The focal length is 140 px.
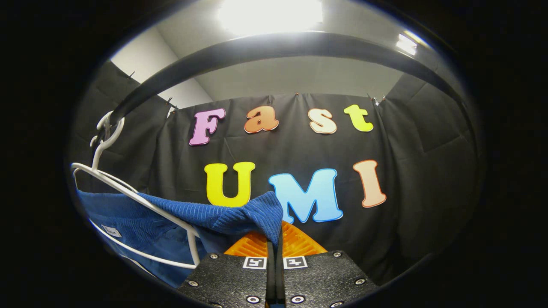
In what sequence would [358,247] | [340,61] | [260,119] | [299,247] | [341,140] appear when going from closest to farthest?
[299,247]
[358,247]
[341,140]
[260,119]
[340,61]

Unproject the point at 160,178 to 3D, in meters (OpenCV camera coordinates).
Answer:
(-0.819, 0.170, 0.722)

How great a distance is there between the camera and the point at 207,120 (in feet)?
3.194

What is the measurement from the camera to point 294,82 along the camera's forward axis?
235.8cm

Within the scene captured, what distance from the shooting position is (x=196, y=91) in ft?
7.199

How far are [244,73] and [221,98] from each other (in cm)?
104.8

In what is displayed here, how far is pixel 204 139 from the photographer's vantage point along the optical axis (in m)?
0.907

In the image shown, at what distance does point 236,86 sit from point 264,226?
10.127 ft

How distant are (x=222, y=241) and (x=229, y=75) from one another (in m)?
2.923

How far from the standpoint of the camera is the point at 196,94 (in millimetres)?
2191

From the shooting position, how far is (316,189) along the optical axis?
696mm

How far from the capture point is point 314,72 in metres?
2.024

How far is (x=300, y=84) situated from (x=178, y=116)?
233.5 cm

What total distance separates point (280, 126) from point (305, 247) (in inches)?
35.03

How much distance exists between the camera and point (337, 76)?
2040mm

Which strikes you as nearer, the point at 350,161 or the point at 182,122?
the point at 350,161

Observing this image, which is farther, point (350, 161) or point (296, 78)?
point (296, 78)

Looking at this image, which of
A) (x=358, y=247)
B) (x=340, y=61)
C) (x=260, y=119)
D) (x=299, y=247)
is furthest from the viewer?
(x=340, y=61)

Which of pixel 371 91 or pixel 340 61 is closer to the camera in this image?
pixel 340 61

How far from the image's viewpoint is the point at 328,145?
812 millimetres

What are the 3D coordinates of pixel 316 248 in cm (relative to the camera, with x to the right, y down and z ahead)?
(3.0, 7.6, 7.6)

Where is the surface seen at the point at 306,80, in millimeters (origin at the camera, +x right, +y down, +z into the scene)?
(622, -1709, 2264)

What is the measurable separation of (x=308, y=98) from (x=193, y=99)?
228.1 centimetres
